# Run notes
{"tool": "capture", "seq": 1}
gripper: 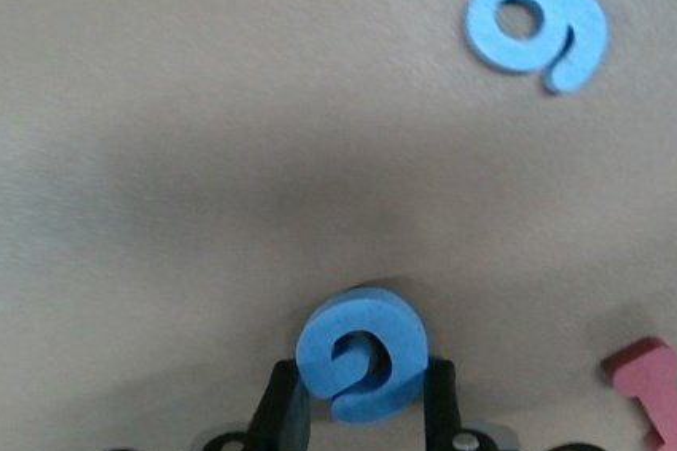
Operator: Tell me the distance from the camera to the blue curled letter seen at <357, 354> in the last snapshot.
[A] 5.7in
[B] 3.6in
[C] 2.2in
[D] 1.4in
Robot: A
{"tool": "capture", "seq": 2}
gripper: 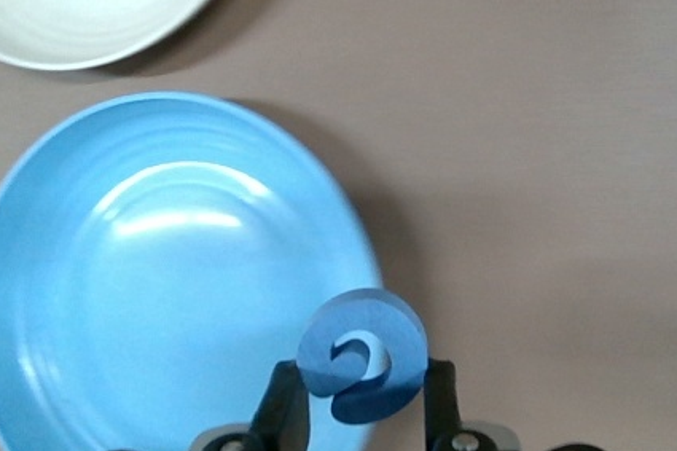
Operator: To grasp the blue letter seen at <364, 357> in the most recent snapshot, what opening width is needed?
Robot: 1.2in
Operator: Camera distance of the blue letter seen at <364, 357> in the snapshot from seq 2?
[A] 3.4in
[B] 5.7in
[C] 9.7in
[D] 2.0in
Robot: B
